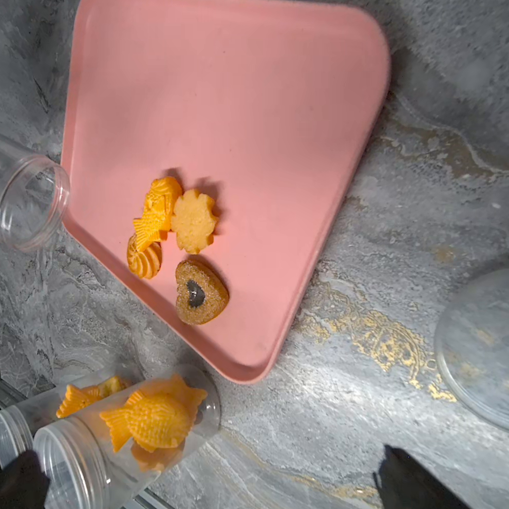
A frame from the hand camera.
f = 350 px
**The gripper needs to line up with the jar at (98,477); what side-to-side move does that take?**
69 millimeters left.

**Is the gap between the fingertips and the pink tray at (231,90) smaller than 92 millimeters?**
No.

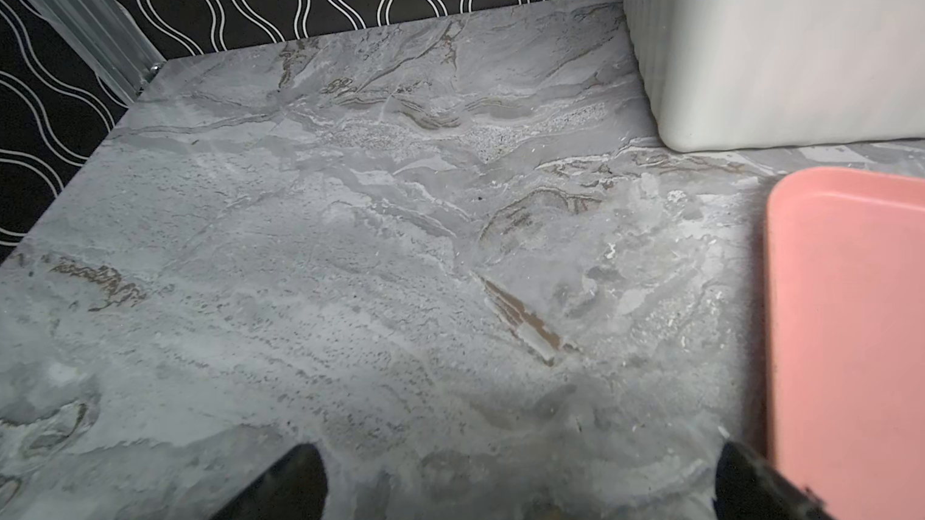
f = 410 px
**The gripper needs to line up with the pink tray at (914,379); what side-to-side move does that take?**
138 millimeters right.

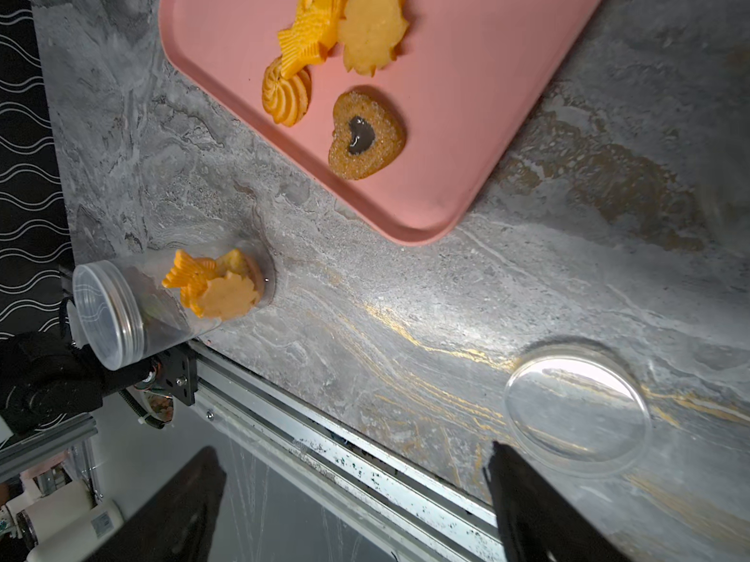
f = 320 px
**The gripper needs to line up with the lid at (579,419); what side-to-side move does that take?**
119 millimeters right.

